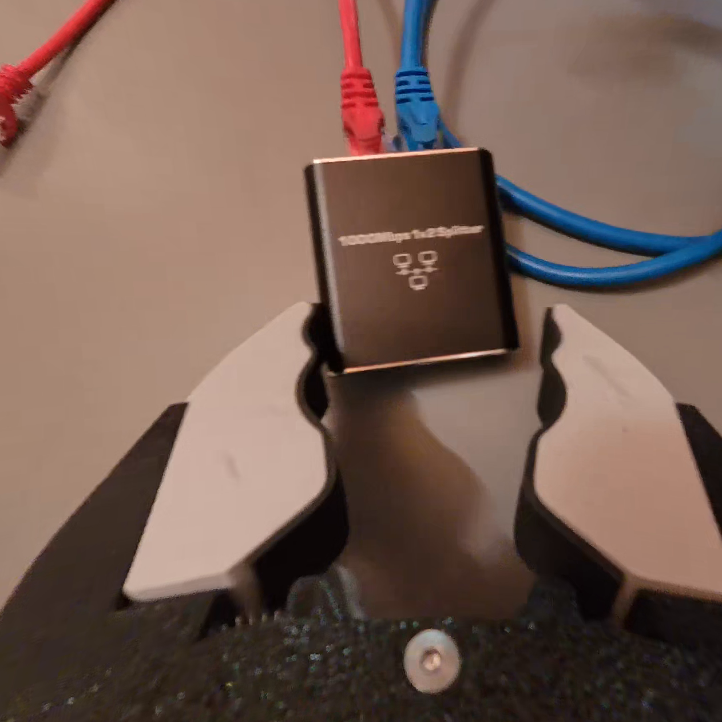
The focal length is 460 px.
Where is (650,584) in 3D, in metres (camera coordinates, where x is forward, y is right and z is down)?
(0.055, 0.038, 0.029)

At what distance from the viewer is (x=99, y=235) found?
0.604ft

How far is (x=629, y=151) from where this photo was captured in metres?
0.137

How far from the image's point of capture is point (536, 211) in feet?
0.449

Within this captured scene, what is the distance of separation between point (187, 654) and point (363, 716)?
2.1 cm

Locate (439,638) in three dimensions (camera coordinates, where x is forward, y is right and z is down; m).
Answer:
(0.052, 0.010, 0.031)

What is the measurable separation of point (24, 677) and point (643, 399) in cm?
9.8

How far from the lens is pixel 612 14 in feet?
0.480

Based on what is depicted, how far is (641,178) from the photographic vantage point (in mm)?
135

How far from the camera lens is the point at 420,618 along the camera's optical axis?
13.2 centimetres

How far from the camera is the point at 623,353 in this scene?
9.4 cm

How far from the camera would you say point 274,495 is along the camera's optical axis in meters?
0.075

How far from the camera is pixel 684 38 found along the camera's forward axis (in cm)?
13.8

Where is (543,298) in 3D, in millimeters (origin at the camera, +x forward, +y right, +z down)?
(138, 60, -20)
